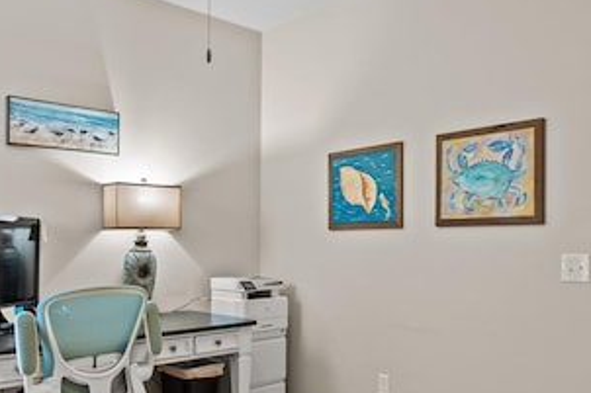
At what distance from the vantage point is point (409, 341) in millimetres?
3268

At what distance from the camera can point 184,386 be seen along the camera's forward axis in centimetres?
341

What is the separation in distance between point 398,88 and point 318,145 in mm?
731

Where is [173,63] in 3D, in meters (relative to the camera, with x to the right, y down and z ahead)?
(-0.78, -0.84, 3.99)

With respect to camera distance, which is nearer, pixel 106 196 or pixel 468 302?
pixel 468 302

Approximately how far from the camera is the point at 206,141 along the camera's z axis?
413cm

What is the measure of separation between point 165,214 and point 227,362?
3.19ft

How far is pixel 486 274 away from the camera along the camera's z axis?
2.92 meters

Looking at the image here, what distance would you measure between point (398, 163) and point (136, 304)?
63.6 inches

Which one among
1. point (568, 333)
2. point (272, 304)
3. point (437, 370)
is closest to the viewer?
point (568, 333)

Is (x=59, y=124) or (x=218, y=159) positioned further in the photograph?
(x=218, y=159)

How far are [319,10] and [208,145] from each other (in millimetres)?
1143

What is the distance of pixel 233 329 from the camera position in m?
3.39

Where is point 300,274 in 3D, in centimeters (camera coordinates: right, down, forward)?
(4, 53, 403)

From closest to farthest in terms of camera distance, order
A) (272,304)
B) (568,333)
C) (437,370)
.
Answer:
(568,333)
(437,370)
(272,304)

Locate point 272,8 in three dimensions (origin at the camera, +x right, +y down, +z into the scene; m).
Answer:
(-0.14, -1.21, 4.05)

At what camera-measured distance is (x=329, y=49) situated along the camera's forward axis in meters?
3.91

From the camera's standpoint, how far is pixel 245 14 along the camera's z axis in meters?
4.17

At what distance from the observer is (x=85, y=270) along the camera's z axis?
352 cm

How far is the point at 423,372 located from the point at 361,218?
3.18 feet

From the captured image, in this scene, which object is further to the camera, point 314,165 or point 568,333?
point 314,165

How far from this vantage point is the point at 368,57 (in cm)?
363

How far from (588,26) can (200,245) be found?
2.61 meters
